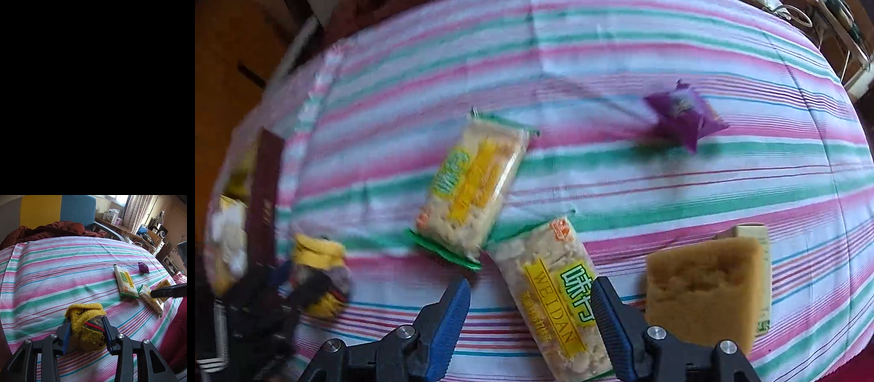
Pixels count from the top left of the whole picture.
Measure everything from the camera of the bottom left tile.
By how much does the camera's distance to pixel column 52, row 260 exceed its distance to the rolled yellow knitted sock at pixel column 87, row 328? 4.8 inches
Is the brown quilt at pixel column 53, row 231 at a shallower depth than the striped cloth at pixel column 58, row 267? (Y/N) N
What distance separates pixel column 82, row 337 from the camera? 3.4 inches
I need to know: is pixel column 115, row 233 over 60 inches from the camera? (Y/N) N
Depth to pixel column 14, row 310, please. 4.4 inches
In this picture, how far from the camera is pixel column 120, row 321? 6.1 inches
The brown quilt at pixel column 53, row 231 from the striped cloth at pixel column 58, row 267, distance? 12.4 inches
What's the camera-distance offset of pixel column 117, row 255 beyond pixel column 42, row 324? 8.6 inches
